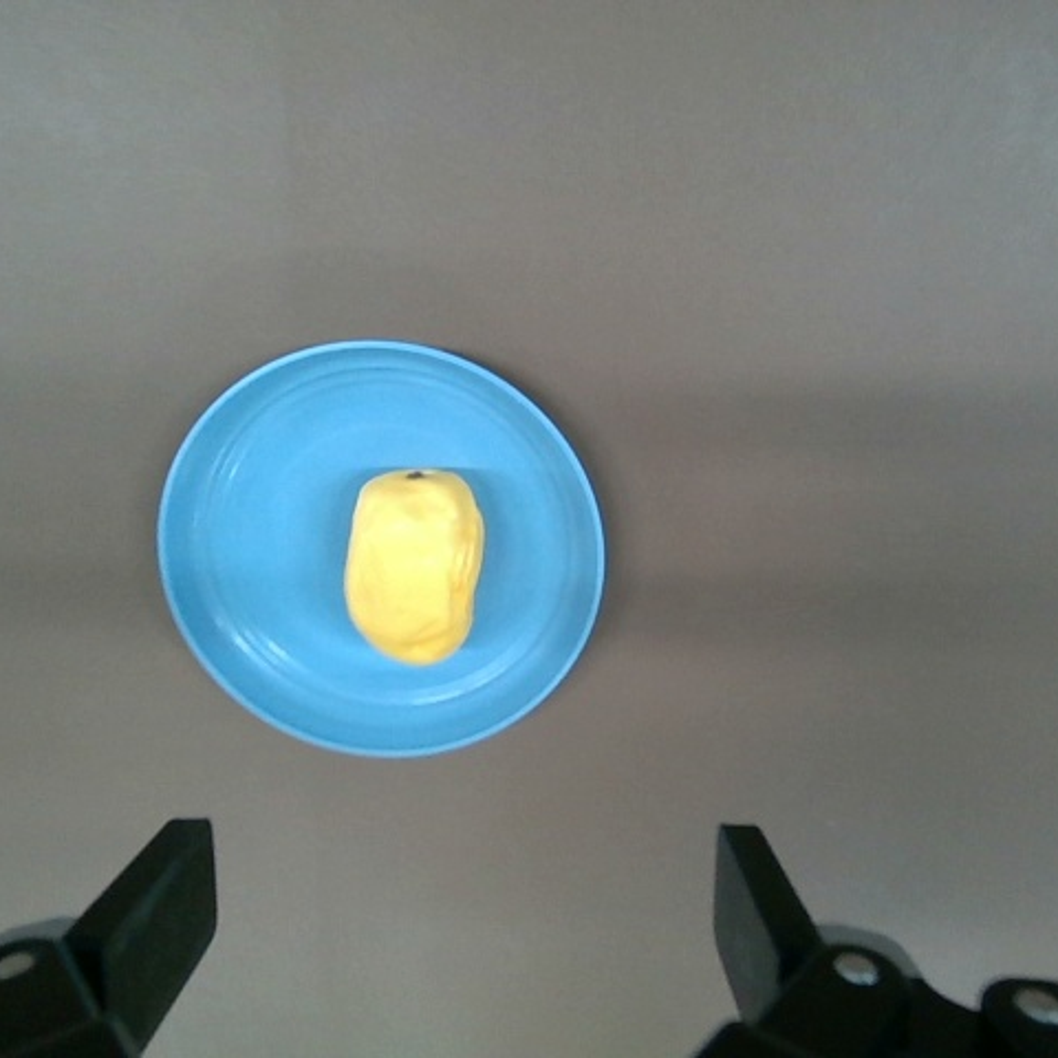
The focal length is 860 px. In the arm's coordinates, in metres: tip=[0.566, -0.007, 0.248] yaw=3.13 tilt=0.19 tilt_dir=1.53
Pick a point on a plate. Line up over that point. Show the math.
Plate: at (267, 474)
Spot straight below the gripper: (503, 505)
Offset right in the image ≈ -0.106 m
Offset up in the image ≈ 0.016 m
Image right, in the arm's axes = (cos(yaw), sin(yaw)) = (cos(3.13), sin(3.13)) = (-1.000, 0.012)
Image up, in the arm's axes = (-sin(yaw), cos(yaw)) = (-0.012, -1.000)
Move = offset right * image right + offset up * image up = -0.106 * (-1.000, 0.012) + 0.016 * (-0.012, -1.000) = (0.106, -0.017) m
Goal = tip + move = (0.566, -0.007) + (0.106, -0.017) = (0.672, -0.024) m
Length of the move = sqrt(0.106^2 + (-0.017)^2) = 0.107 m
Lined up before the move (within 0.02 m)? 0.107 >= 0.02, so no
